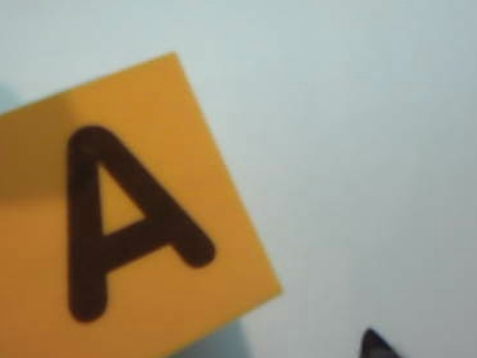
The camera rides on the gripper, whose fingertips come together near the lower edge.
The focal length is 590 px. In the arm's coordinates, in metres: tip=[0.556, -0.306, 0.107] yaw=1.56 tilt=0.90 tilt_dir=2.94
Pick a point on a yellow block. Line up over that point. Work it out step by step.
Yellow block: at (100, 234)
Spot straight below the gripper: (137, 350)
Error right in the image: about -0.008 m
Error up in the image: about 0.017 m
Image right, in the arm's axes = (cos(yaw), sin(yaw)) = (cos(1.56), sin(1.56)) = (0.011, 1.000)
Image up, in the arm's axes = (-sin(yaw), cos(yaw)) = (-1.000, 0.011)
Move = error right * image right + error up * image up = -0.008 * (0.011, 1.000) + 0.017 * (-1.000, 0.011) = (-0.017, -0.008) m
Target = tip + move = (0.556, -0.306) + (-0.017, -0.008) = (0.539, -0.314) m
Distance to move = sqrt((-0.017)^2 + (-0.008)^2) = 0.019 m
Lined up before the move (within 0.02 m)? 0.019 < 0.02, so yes
